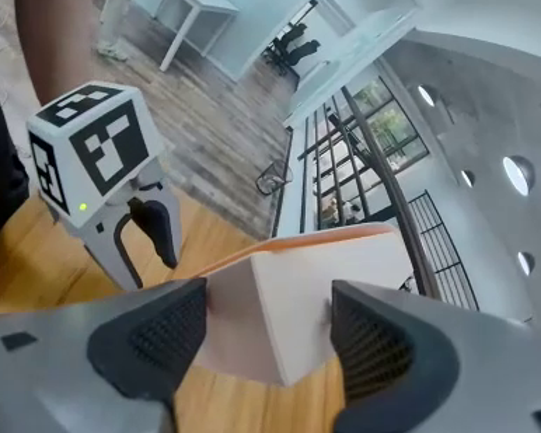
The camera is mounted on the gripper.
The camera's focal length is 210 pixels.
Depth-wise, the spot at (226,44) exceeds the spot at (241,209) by 0.43 m.
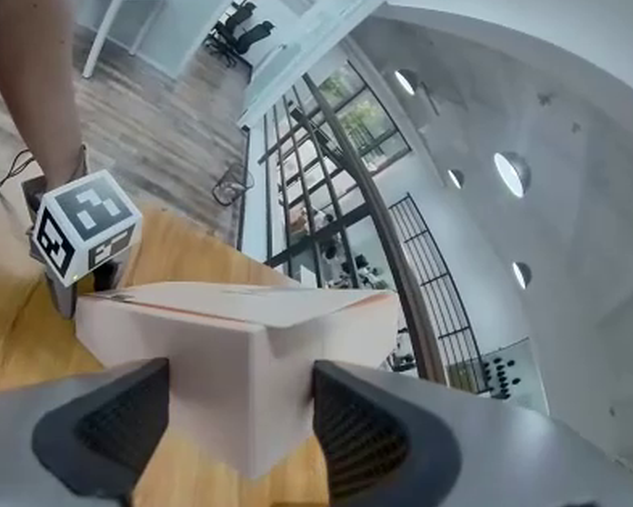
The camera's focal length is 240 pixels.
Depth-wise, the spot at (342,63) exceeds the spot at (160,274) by 4.65 m.
